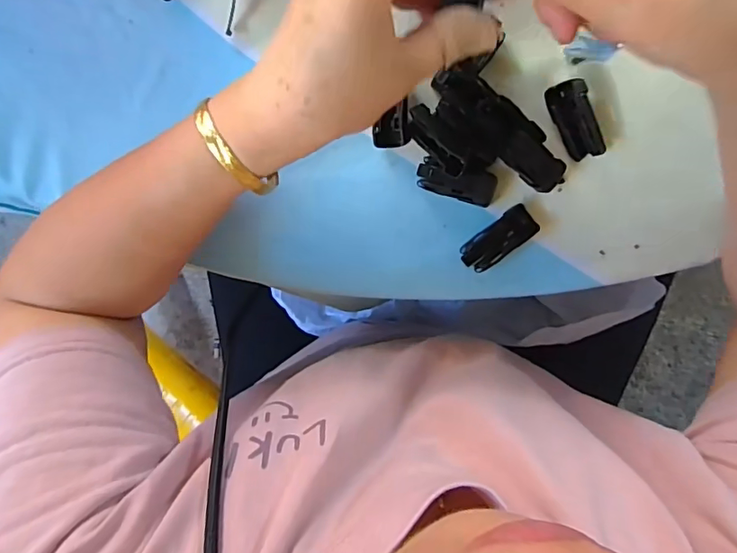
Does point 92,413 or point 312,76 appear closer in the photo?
point 312,76

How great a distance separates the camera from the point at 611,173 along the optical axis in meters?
0.311

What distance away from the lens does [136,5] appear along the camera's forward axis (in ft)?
1.030

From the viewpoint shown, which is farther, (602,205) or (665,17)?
(602,205)

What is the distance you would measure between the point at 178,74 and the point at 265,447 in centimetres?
23.0

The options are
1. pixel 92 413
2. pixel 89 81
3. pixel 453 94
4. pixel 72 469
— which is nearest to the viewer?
pixel 72 469

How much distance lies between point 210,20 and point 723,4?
0.862ft

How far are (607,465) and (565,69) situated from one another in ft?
0.724

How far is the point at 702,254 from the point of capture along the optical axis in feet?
1.019

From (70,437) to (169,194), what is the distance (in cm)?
12.1

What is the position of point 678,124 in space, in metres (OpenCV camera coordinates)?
(0.183, -0.090, 0.301)

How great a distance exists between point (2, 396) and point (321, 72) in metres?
0.220

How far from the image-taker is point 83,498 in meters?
0.209

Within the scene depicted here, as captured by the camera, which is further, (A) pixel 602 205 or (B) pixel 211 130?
(A) pixel 602 205

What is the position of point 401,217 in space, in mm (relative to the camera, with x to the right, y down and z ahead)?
(21, -37, 320)

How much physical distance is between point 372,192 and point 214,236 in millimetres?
101

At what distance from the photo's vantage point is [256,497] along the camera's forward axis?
0.228 m

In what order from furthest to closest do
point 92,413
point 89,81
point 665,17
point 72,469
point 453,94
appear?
point 89,81 > point 453,94 > point 92,413 > point 72,469 > point 665,17

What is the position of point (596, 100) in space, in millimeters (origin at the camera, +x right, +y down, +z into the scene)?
(134, -104, 301)

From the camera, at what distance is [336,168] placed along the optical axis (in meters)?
0.321

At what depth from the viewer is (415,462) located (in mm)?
256

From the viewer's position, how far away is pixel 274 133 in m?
0.229

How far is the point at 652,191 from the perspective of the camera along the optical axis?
1.020 ft
